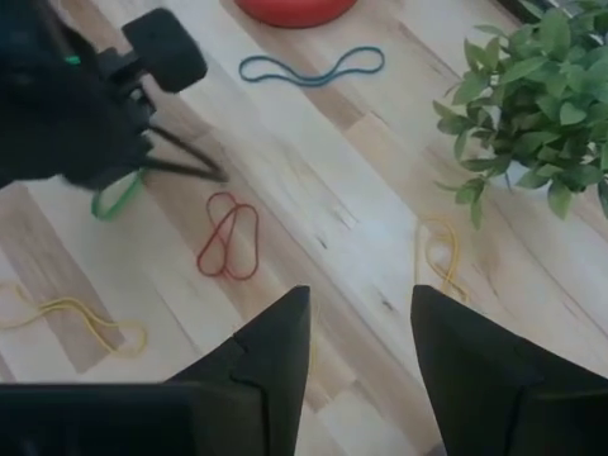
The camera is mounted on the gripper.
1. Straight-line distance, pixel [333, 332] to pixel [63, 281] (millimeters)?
242mm
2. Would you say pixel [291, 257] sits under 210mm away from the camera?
no
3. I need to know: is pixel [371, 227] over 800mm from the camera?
no
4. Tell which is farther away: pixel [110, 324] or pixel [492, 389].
pixel [110, 324]
